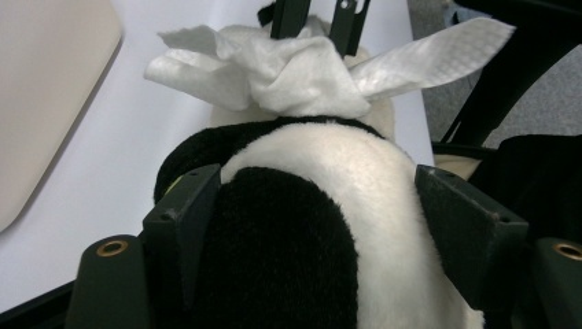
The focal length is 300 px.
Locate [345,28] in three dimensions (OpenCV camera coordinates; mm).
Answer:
(23, -58, 126)

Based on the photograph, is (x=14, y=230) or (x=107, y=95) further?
(x=107, y=95)

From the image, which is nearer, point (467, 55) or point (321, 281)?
point (321, 281)

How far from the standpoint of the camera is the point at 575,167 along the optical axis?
0.298 m

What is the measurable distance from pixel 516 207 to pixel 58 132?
1.417ft

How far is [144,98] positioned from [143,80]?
0.022 m

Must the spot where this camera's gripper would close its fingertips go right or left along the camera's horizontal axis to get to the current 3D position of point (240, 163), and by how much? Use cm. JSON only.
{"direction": "left", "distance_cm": 2.7}

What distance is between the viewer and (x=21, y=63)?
0.204m

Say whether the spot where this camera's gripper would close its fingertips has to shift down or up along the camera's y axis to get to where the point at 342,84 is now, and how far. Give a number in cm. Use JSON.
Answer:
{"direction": "up", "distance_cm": 3.9}

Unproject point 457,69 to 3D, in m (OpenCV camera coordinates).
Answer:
(0.066, -0.038, 0.118)

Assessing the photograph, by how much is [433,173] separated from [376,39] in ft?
0.870

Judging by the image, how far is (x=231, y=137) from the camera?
0.118m

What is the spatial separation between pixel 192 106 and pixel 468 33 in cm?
23.1

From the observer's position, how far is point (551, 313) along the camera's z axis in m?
0.052

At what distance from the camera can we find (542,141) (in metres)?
0.370

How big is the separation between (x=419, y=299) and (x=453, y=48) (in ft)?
0.308

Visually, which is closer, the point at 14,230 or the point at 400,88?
the point at 400,88

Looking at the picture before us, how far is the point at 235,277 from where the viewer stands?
0.255 feet

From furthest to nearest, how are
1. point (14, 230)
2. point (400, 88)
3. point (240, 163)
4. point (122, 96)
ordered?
1. point (122, 96)
2. point (14, 230)
3. point (400, 88)
4. point (240, 163)

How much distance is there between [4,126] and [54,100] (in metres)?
0.044

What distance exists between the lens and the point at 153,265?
0.213 ft

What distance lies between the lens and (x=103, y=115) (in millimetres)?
273

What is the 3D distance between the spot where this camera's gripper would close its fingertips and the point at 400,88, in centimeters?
5.5

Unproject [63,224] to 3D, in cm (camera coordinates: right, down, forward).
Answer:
(-17.8, 4.7, 23.1)

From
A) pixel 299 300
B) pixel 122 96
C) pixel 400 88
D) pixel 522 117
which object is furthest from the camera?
pixel 522 117

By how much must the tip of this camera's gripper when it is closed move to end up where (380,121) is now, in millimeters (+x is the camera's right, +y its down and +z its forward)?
(38, -30, 43)

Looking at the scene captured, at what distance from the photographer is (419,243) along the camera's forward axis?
0.284ft
